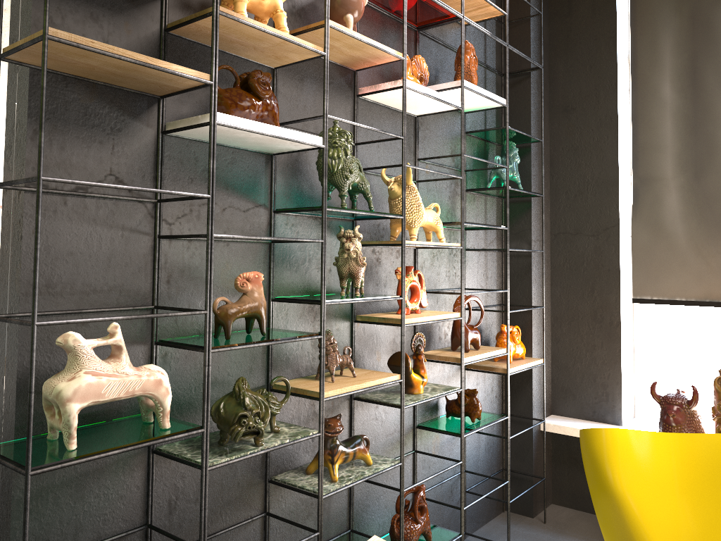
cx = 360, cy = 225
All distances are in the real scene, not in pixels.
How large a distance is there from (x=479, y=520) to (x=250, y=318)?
90.2 inches

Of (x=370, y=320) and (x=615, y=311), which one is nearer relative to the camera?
(x=370, y=320)

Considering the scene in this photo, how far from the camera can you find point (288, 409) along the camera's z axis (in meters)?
2.43

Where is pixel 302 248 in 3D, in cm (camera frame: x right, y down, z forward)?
(-23, 9, 251)

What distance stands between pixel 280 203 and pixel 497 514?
256 cm

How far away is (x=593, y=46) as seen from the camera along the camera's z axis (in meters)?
3.97

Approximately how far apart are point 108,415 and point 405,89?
1.67 metres

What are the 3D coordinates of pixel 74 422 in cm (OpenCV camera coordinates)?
(-71, 49, 155)

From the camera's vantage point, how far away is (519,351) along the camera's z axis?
142 inches

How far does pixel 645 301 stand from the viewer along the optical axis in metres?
3.70

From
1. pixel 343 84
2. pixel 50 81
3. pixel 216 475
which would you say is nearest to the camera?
pixel 50 81

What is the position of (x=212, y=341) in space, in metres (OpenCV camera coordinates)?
(-0.46, 0.36, 1.93)

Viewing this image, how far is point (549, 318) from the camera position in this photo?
4034mm

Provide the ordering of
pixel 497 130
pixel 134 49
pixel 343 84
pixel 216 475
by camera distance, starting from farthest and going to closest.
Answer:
pixel 497 130 > pixel 343 84 > pixel 216 475 > pixel 134 49

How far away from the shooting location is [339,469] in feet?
7.97

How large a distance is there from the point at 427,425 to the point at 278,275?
125 cm

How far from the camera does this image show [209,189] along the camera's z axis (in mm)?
1823

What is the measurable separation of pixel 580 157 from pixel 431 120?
48.5 inches

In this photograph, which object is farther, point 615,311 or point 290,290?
point 615,311

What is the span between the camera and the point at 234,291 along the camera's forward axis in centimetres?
223

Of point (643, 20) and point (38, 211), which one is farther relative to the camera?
point (643, 20)

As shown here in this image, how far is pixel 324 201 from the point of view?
2.21 meters

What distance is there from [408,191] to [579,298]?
1.78 metres
